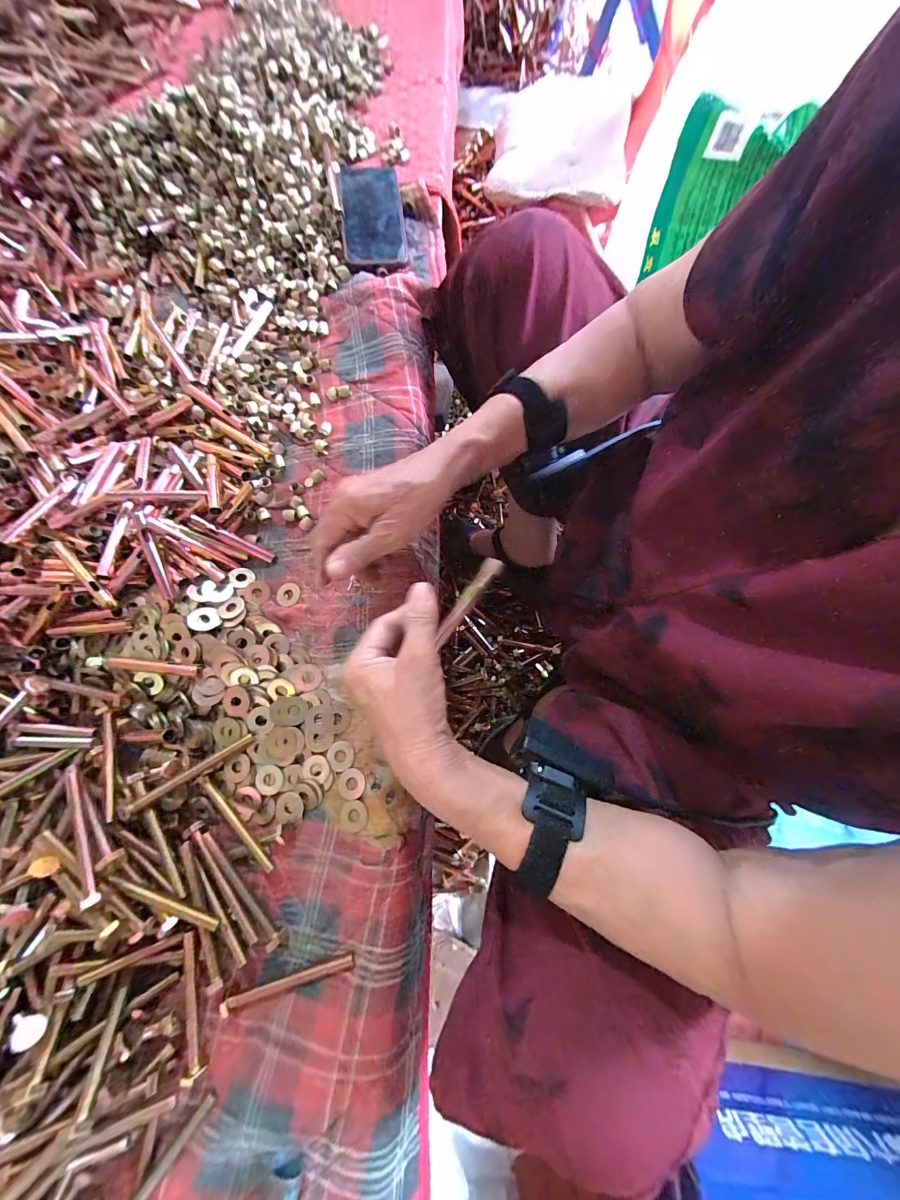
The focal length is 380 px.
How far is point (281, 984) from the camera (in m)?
0.291
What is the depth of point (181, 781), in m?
0.318
